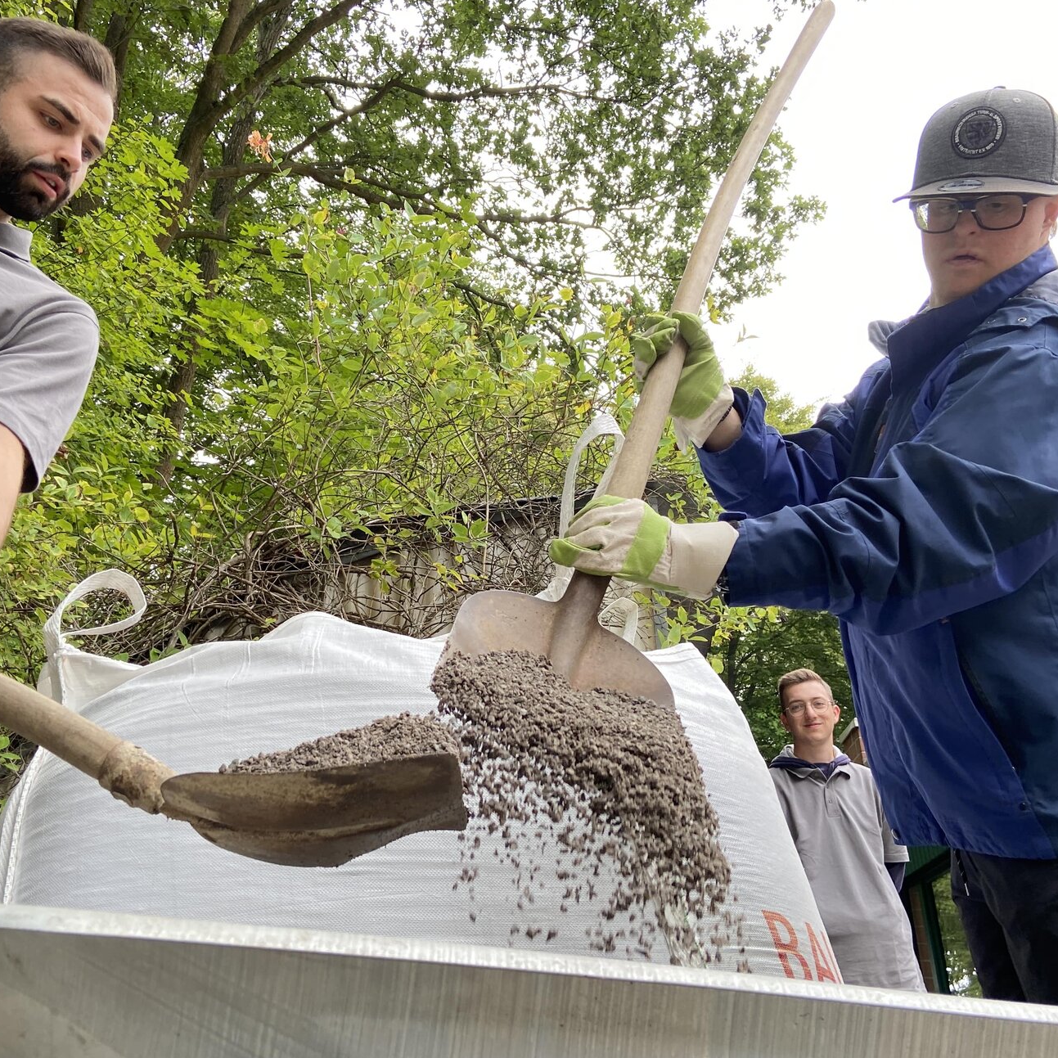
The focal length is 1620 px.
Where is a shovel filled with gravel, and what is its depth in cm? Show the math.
Location: (633, 458)
Edge pixels: (550, 659), (825, 2)
Apparent span = √((825 − 550)² + (659 − 2)²) = 712 px
Actual span ≈ 96.5 cm
Depth = focal length × actual span / apparent span = 1620 × 96.5 / 712 = 219.6 cm
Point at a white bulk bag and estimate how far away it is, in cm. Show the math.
Location: (391, 875)
Edge pixels: (31, 764), (790, 849)
Apparent span = √((790 − 31)² + (849 − 764)²) = 764 px
Actual span ≈ 101.2 cm
Depth = focal length × actual span / apparent span = 1620 × 101.2 / 764 = 214.6 cm
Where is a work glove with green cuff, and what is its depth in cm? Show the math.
Location: (645, 547)
Edge pixels: (550, 542), (728, 560)
Apparent span = √((728 − 550)² + (560 − 542)²) = 179 px
Actual span ≈ 22.7 cm
Depth = focal length × actual span / apparent span = 1620 × 22.7 / 179 = 205.4 cm
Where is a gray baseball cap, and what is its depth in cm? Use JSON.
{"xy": [992, 146], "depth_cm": 217.9}
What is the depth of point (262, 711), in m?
2.179
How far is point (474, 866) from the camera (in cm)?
200.4
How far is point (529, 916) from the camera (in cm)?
195.8
